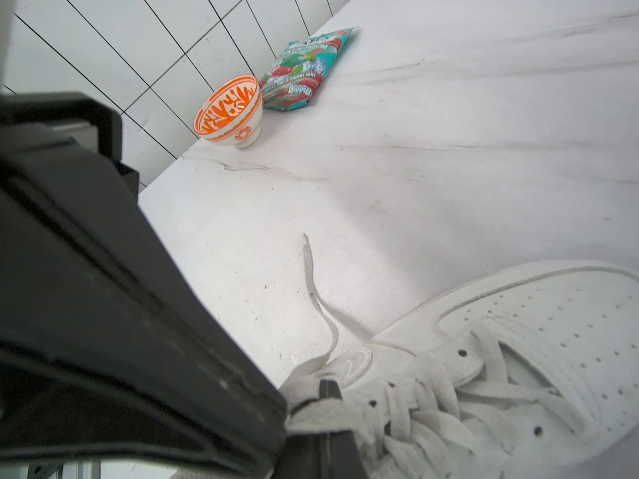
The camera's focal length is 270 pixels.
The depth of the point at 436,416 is 11 cm.
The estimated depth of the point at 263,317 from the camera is 27 cm.
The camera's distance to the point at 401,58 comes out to 37 cm.
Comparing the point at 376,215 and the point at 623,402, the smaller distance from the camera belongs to the point at 623,402.
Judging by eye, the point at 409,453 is 10 cm from the camera.
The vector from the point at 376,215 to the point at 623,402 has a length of 19 cm.
